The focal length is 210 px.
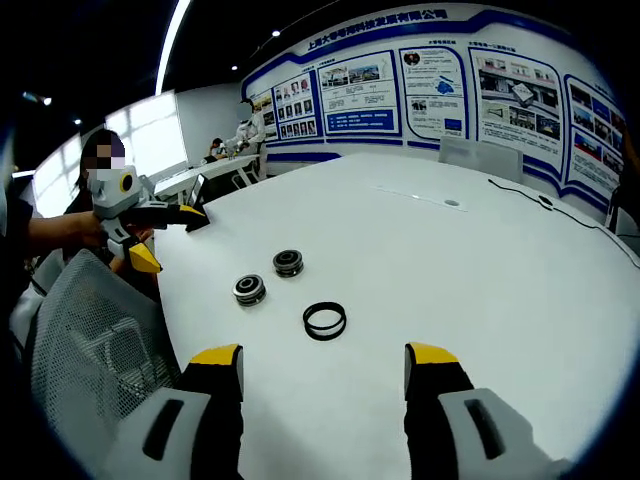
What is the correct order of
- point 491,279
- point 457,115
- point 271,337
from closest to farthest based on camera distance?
point 271,337
point 491,279
point 457,115

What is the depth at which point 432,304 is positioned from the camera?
0.702 ft

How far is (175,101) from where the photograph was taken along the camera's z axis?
100.28 inches

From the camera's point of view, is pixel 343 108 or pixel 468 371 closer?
pixel 468 371

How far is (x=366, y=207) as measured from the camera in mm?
464

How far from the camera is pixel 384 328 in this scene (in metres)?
0.199

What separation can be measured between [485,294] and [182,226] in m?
0.707

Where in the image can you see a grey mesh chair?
(95,341)

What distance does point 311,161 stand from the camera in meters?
3.183

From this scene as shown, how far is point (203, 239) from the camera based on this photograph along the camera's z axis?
1.390ft

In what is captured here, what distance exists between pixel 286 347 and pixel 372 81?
2636mm

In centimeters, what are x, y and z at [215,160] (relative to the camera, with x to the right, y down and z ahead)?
(-164.4, -132.1, 271.1)

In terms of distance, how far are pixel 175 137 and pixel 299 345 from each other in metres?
4.444

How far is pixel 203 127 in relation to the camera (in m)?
3.187

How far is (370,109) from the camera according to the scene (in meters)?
2.065

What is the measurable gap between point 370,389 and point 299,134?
11.501 ft

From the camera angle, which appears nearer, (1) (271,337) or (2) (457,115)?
(1) (271,337)

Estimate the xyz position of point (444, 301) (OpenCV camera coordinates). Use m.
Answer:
(0.141, 0.063, 0.214)
